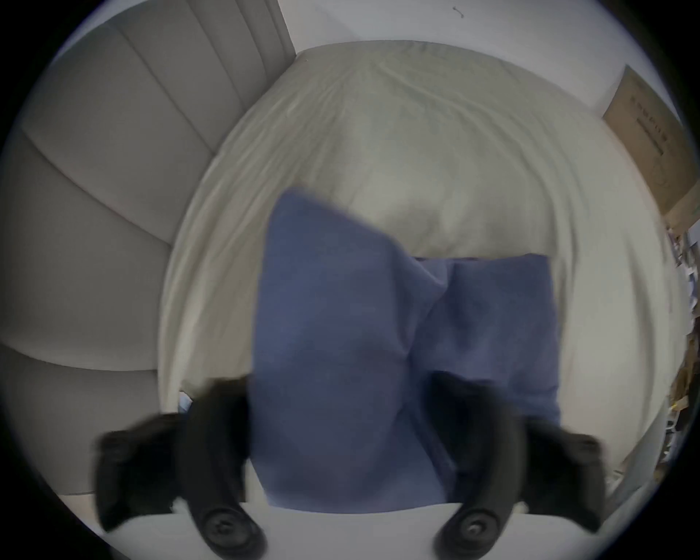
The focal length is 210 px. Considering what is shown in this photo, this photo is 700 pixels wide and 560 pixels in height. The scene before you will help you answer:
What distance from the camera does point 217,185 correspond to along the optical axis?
0.224 metres

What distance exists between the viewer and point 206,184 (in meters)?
0.232

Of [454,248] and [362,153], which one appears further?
[362,153]

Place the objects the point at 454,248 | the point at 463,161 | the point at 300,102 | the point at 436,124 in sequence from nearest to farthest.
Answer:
the point at 454,248, the point at 463,161, the point at 436,124, the point at 300,102

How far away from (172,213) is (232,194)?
0.302 feet

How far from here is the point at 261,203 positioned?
0.198 m

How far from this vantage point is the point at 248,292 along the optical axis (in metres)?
0.171

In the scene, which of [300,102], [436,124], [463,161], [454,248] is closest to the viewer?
[454,248]

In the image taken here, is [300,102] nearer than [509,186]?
No

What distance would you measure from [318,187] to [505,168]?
0.690ft

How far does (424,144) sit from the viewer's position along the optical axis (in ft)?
0.621

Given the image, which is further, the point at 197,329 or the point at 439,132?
the point at 439,132

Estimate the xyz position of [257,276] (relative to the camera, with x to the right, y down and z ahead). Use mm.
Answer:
(-83, -4, 174)

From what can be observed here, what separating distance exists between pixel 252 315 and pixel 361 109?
29.1 centimetres

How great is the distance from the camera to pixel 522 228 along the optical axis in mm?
148

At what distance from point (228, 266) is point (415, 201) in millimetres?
188

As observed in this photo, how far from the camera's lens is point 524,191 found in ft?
0.516

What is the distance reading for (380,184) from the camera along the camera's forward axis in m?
0.181

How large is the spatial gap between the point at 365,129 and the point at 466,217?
0.523ft

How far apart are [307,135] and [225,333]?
9.81 inches

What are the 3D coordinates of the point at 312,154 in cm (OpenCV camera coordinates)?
(-4.3, -14.5, 20.7)

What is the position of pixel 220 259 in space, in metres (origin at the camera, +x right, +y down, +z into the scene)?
(-0.134, -0.022, 0.187)

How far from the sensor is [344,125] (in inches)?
8.50
